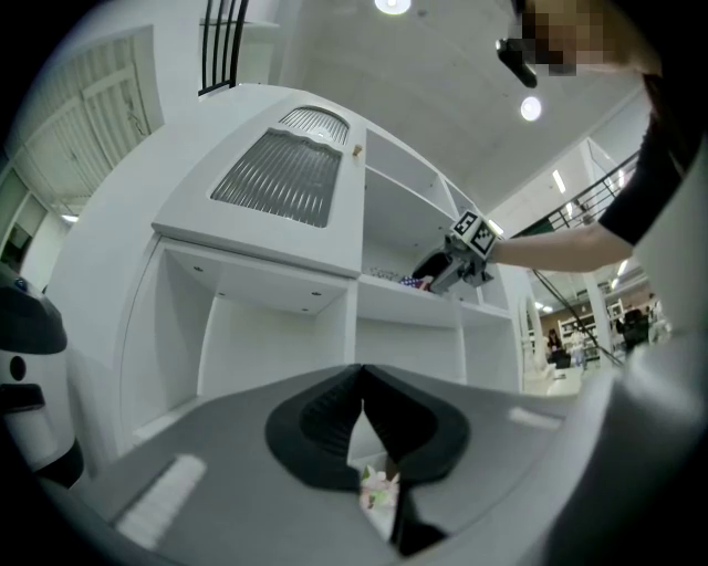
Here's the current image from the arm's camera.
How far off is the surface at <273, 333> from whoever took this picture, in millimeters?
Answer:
The surface at <273, 333> sits about 388 mm away.
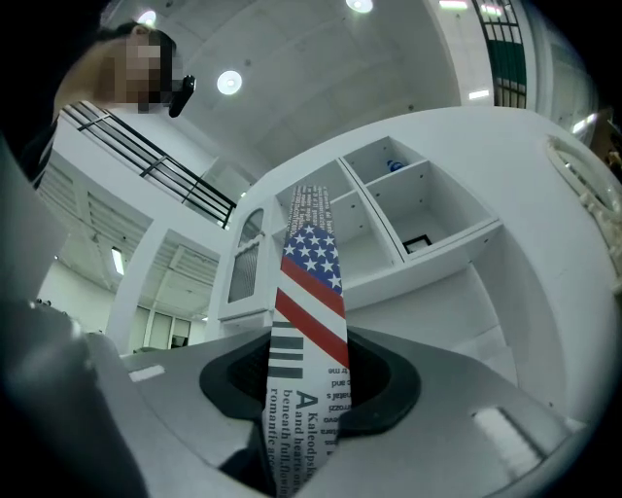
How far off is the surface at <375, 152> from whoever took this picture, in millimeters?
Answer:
The surface at <375, 152> sits about 633 mm away.
